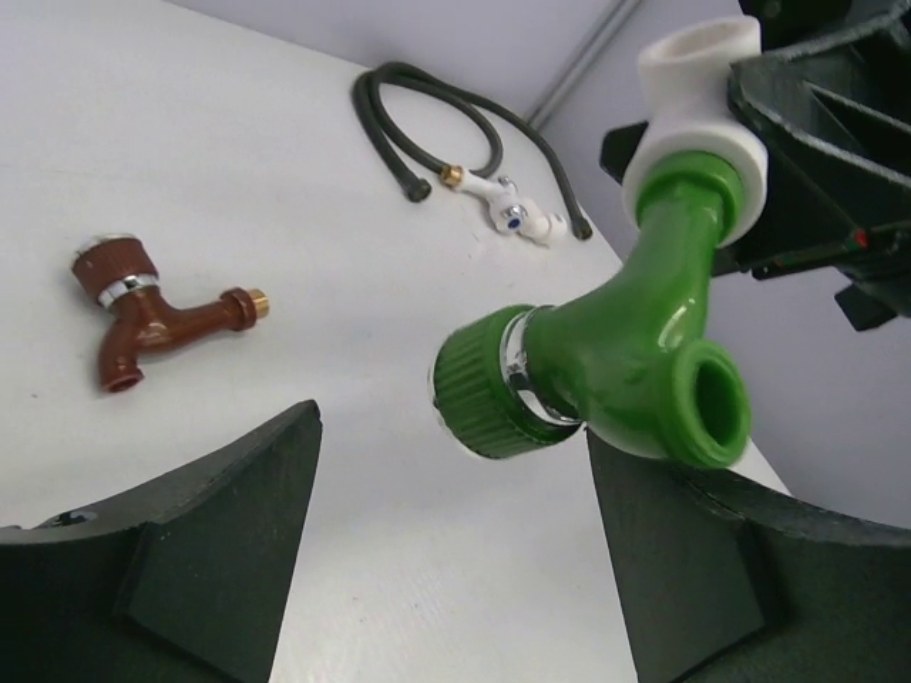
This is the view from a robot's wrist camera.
Operator: If the green faucet at (618,359) were knocked straight sideways toward the farther of the photo's left and right edges, which edge would it head for, left or right?
Robot: left
Operator: Pulled directly away from the camera, would the green faucet at (618,359) lead the way ahead of the white elbow fitting at (685,67)?
Robot: no
Operator: Suppose a depth sensor's output is colored so far things are bright and near things are dark. Which of the green faucet at (618,359) or the white elbow fitting at (685,67) shows up brighter?
Robot: the white elbow fitting
Operator: Which half of the photo, left or right, would you crop off to keep the white elbow fitting at (685,67)?
Robot: left
